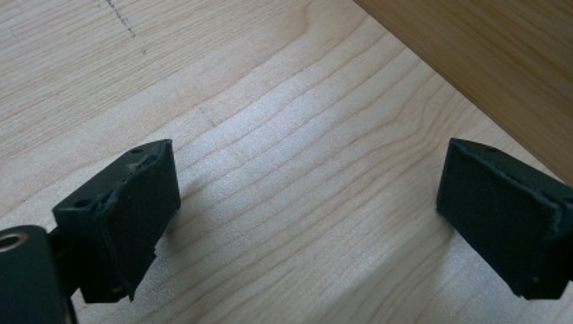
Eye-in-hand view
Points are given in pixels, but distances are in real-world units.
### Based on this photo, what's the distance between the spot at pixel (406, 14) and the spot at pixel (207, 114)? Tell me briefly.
Straight line: 85mm.

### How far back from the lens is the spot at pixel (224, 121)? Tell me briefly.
Maybe 110mm.

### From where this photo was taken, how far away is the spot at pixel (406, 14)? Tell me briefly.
Roughly 116mm.

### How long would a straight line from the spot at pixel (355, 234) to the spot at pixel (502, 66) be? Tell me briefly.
About 72mm, straight-line.

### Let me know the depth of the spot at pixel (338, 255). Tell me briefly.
The camera is 91mm from the spot at pixel (338, 255).

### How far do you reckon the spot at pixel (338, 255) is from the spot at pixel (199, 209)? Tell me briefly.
About 46mm, straight-line.

